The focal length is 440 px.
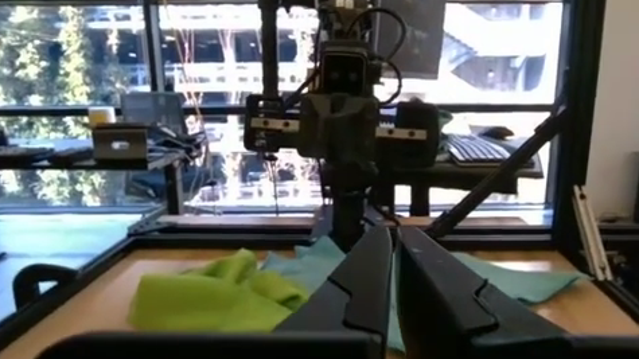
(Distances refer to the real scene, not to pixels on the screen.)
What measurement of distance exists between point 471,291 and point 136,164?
6.818 ft

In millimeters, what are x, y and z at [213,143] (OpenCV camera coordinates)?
(-801, -278, 3393)

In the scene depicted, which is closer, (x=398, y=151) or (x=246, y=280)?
(x=398, y=151)

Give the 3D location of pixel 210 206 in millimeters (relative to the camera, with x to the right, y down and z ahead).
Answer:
(-798, 198, 3307)

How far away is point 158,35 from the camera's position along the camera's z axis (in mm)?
3335

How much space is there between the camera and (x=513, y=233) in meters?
0.74

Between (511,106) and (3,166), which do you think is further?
(511,106)

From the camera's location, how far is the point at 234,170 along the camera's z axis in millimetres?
3401

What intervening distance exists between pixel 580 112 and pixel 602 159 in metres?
2.66

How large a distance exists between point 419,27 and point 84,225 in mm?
3168

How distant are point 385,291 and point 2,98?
428.7 centimetres

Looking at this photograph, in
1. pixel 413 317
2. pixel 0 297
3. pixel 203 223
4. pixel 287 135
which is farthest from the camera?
pixel 0 297

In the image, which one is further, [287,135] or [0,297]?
[0,297]

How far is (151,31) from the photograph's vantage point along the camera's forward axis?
3327 mm

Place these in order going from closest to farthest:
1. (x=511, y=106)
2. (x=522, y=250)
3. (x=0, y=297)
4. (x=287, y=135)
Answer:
(x=287, y=135)
(x=522, y=250)
(x=0, y=297)
(x=511, y=106)

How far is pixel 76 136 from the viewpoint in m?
3.50

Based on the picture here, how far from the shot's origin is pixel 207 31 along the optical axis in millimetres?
3309

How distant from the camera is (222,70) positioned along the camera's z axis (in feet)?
10.96

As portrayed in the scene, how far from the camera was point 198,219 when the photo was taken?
0.86m

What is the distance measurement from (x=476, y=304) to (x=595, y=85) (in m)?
0.71

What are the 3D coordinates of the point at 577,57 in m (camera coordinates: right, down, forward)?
(0.393, -0.186, 0.626)

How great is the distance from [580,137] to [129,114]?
324.6 cm

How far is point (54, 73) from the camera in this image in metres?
3.45
